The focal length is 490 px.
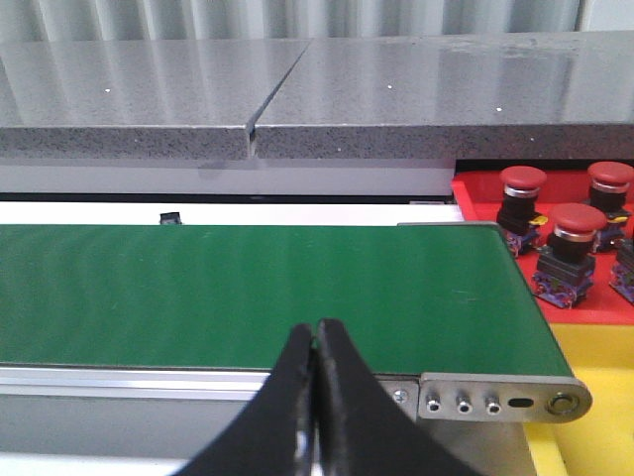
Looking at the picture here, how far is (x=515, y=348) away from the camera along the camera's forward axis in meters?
0.256

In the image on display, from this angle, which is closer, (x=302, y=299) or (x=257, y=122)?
(x=302, y=299)

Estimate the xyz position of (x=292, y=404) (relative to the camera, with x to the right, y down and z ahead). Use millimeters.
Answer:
(-3, 28, 78)

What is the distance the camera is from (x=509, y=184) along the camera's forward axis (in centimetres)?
41.6

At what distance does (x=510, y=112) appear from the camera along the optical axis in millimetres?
516

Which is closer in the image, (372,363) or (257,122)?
(372,363)

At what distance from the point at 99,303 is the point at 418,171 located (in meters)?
0.356

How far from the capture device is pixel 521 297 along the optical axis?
0.962 ft

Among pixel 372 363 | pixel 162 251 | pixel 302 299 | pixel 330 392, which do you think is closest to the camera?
pixel 330 392

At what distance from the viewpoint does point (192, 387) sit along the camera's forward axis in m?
0.253

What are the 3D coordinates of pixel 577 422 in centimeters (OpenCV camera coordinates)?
(15.6, 11.6, 29.2)

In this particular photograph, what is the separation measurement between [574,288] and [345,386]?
0.337m

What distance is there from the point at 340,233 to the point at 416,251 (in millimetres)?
58

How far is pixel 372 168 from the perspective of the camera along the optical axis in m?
0.539

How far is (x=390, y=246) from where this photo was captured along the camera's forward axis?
34.4 cm

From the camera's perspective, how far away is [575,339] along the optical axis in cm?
32.5

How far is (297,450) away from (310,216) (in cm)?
46.8

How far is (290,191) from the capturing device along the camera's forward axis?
567 millimetres

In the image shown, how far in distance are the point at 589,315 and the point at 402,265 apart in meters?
0.130

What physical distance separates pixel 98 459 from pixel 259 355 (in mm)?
121

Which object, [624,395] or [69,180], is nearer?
[624,395]

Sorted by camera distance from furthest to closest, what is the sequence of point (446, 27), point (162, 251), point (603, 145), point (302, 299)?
1. point (446, 27)
2. point (603, 145)
3. point (162, 251)
4. point (302, 299)

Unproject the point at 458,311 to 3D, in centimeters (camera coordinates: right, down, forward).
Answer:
(8.3, 4.9, 28.3)
